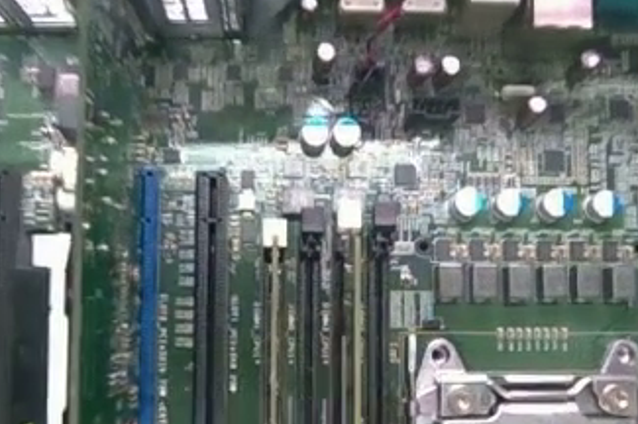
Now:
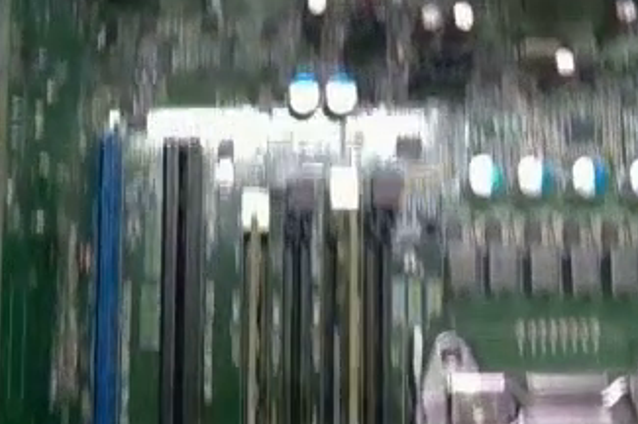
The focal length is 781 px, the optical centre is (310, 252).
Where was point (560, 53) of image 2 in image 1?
[533, 97]
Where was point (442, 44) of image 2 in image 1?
[433, 88]
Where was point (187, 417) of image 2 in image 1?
[216, 406]
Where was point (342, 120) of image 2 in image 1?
[347, 153]
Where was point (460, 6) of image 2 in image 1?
[448, 59]
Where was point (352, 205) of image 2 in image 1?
[356, 226]
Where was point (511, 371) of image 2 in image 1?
[491, 368]
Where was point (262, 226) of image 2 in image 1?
[281, 246]
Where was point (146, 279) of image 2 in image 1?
[180, 290]
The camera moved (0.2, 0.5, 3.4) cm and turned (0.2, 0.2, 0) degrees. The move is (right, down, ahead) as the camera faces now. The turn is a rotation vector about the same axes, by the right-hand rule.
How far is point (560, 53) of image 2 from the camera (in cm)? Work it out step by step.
In image 1: (533, 97)
Lens distortion: small
Corrected for the turn = (533, 97) rotated by (-0.2, -0.2, 0) degrees = (530, 100)
Disparity in y = 100 - 53 = 47 px
Pixels from centre = 100 - 252 = -152 px
Depth = (focal length * move down - pixels from centre * move ahead) / disparity = (781 * 0.5 - (-152) * 3.4) / 47 = (390.5 - (-516.8)) / 47 = 907.3 / 47 = 19.3 cm
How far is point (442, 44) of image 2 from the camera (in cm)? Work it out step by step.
In image 1: (433, 88)
Lens distortion: small
Corrected for the turn = (433, 88) rotated by (-0.2, -0.2, 0) degrees = (430, 91)
Disparity in y = 91 - 44 = 47 px
Pixels from centre = 91 - 252 = -161 px
Depth = (focal length * move down - pixels from centre * move ahead) / disparity = (781 * 0.5 - (-161) * 3.4) / 47 = (390.5 - (-547.4)) / 47 = 937.9 / 47 = 20.0 cm
